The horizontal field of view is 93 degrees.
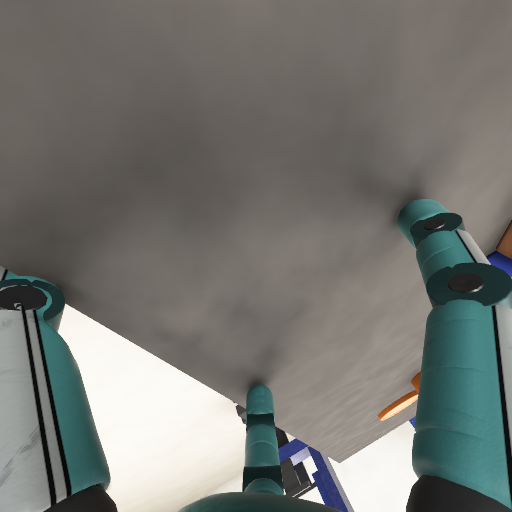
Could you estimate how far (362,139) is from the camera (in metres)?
0.084

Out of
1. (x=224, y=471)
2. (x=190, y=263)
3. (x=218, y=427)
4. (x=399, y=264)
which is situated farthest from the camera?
(x=224, y=471)

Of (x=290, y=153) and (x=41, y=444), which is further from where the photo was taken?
(x=290, y=153)

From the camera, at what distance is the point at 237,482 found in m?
3.803

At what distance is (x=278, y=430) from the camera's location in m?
1.815

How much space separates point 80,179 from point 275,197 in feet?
0.184

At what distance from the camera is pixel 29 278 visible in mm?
68

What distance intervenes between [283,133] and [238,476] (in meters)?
5.196

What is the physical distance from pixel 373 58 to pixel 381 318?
0.175m

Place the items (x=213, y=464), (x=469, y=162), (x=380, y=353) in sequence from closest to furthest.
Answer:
(x=469, y=162) < (x=380, y=353) < (x=213, y=464)

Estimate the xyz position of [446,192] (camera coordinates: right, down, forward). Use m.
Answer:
(0.096, -0.032, 0.122)

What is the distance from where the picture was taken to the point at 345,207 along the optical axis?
0.330 ft

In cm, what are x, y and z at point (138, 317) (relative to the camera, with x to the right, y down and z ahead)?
(-4.6, 2.4, 9.4)

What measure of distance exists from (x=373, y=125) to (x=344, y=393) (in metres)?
0.305

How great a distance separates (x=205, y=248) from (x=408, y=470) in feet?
15.915

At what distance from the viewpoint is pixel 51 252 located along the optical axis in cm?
6.7

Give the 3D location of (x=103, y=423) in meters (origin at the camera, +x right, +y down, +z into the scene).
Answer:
(-0.926, 1.017, 1.462)

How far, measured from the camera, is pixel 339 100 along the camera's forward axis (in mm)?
72

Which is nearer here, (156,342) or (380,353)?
(156,342)

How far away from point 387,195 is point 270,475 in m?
0.139

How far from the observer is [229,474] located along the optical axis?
3598mm

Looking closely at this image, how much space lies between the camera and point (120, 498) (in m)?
2.394
